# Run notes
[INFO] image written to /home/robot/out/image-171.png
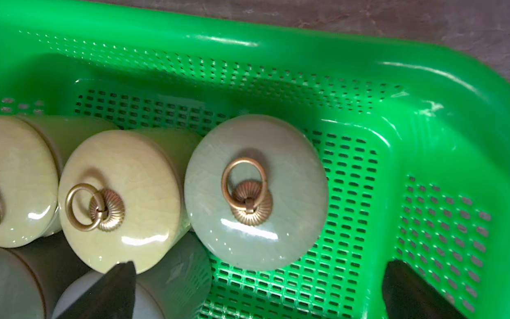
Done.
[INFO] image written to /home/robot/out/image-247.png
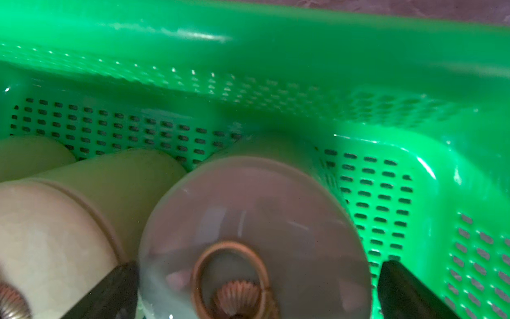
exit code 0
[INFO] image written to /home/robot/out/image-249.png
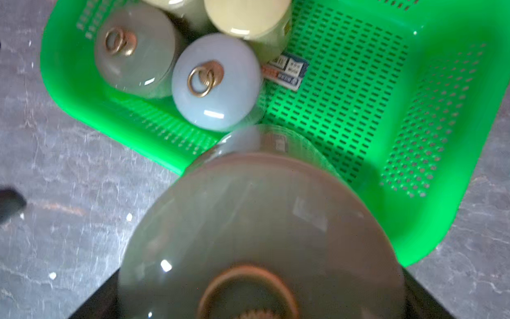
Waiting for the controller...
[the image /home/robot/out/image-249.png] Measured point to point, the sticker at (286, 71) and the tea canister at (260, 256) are 27cm apart.
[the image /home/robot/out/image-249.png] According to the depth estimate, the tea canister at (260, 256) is 7cm from the camera.
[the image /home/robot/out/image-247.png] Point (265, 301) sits 8cm from the camera.
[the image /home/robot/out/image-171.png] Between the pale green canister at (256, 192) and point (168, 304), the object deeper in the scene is point (168, 304).
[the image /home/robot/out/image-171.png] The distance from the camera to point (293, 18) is 22cm.
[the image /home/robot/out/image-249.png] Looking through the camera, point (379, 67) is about 30cm away.
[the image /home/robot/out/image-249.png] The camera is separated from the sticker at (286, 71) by 31cm.
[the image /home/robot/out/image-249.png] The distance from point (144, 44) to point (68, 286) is 29cm.
